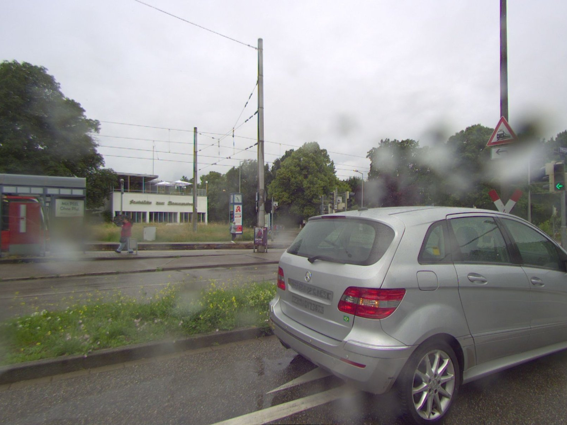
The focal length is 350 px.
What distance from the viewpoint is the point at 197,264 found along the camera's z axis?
13.2m

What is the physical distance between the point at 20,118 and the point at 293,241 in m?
44.3

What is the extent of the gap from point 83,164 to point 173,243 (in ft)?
82.4

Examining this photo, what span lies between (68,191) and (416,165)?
75.5 meters

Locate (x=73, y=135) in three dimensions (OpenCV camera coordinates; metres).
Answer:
(-24.63, -8.67, 41.98)

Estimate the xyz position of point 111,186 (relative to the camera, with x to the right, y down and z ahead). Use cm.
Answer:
(-2247, -321, 4662)

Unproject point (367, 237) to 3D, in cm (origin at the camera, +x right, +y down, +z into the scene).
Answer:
(67, 19, 273)

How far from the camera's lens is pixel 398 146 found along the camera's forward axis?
77.7m

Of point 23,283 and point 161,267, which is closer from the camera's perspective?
point 161,267

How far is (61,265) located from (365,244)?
493 inches

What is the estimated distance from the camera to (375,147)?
79.2 meters

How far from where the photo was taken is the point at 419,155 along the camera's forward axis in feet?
251

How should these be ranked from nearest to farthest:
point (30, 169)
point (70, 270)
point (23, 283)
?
point (70, 270) → point (23, 283) → point (30, 169)

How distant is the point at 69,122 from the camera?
4199 centimetres

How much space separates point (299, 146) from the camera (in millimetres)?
66904

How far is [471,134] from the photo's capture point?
31.9 ft

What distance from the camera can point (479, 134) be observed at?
965 cm

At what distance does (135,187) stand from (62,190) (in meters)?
43.8

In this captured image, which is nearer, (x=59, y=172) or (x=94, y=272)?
(x=94, y=272)

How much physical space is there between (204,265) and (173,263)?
1.10 metres

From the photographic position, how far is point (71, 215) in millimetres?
14499

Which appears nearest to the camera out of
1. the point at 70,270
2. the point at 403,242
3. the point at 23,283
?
the point at 403,242
